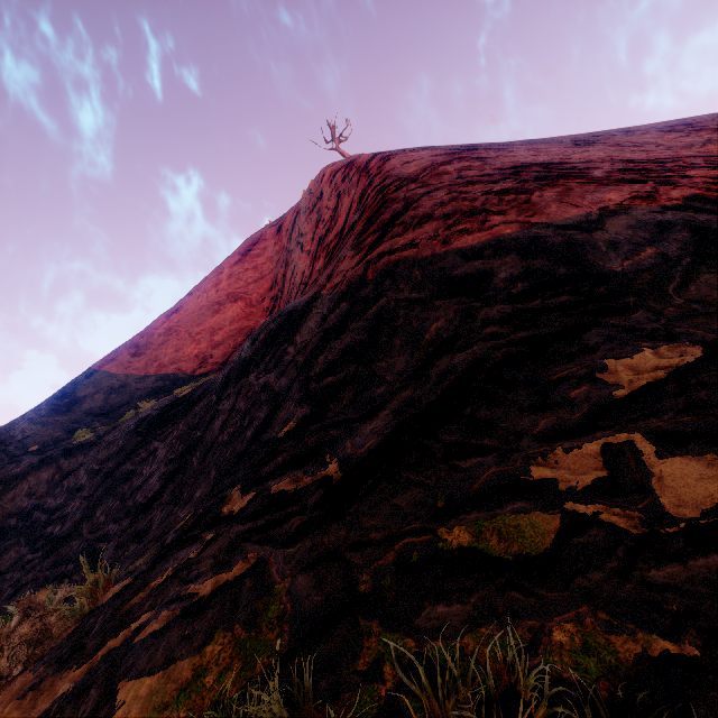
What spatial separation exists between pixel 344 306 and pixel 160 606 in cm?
377

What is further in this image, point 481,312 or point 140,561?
point 140,561

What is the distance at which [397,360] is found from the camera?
12.6 ft

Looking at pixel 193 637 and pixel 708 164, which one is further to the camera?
pixel 708 164

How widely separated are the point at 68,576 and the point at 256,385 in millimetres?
4683

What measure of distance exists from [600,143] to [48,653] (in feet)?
43.2

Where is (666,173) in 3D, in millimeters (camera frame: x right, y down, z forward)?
(4410, -2659, 5141)

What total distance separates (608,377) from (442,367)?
1.35 meters

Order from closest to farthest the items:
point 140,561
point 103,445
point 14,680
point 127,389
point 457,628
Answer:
point 457,628 → point 14,680 → point 140,561 → point 103,445 → point 127,389

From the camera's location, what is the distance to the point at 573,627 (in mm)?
1207

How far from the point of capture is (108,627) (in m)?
2.78

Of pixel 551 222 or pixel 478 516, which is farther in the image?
pixel 551 222

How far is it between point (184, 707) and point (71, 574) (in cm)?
654

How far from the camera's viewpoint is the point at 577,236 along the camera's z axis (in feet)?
13.3

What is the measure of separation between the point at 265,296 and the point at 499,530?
42.9 ft

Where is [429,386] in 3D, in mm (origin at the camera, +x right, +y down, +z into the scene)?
(631, 247, 3230)

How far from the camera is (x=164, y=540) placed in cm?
421

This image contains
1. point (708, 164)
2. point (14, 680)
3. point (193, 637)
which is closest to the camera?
point (193, 637)

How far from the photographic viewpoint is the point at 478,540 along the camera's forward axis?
1.67 m

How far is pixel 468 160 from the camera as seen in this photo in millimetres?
7180

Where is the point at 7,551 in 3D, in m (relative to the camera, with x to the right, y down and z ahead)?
(-8.34, 4.56, 8.52)

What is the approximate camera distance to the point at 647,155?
7059mm

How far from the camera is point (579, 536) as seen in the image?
1.48 metres
